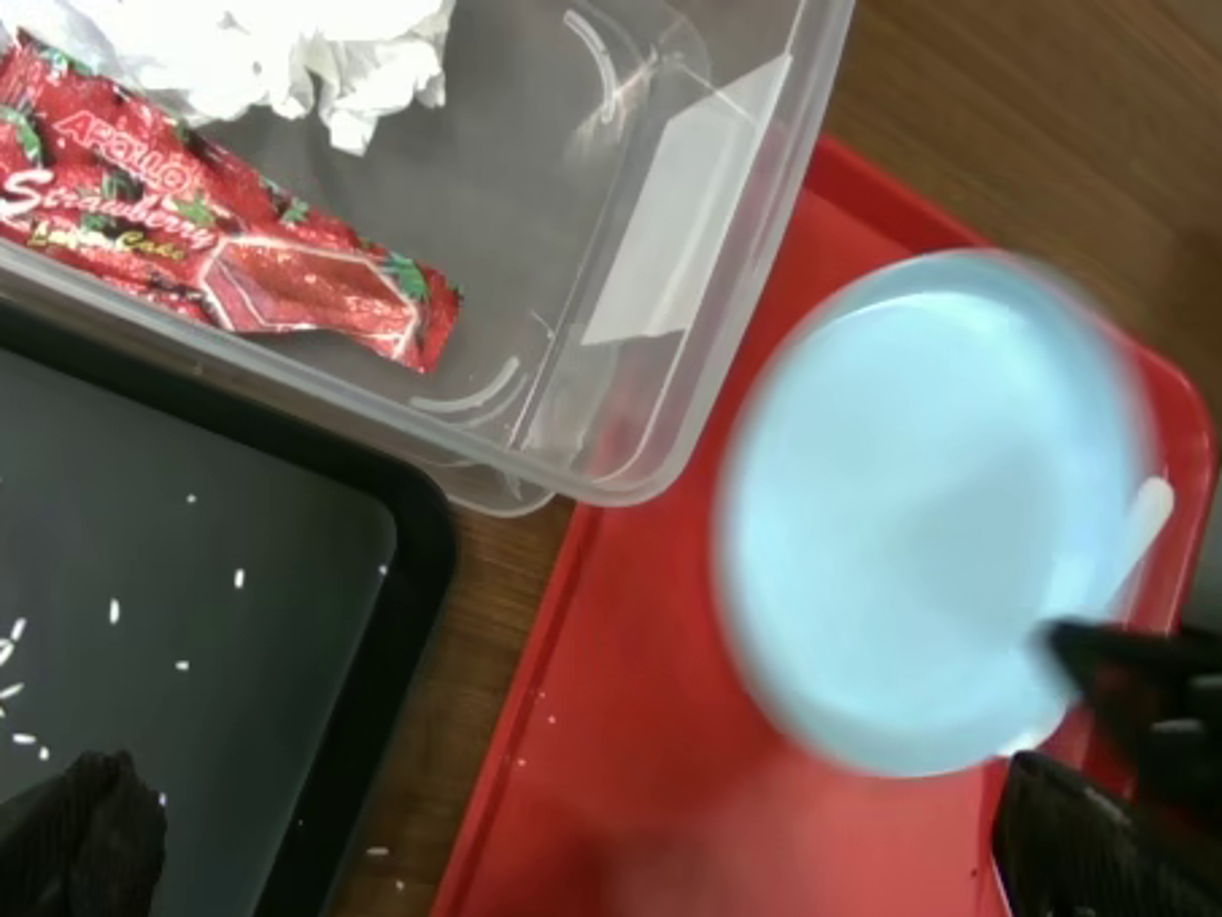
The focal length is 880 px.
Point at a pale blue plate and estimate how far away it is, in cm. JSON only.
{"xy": [934, 470], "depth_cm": 34.0}
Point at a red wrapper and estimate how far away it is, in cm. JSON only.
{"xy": [82, 176], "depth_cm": 23.4}
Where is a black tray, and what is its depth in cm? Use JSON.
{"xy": [106, 435], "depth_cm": 24.7}
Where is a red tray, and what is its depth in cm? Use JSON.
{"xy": [664, 837], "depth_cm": 31.6}
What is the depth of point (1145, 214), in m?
0.413
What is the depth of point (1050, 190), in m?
0.389
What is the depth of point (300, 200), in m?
0.251
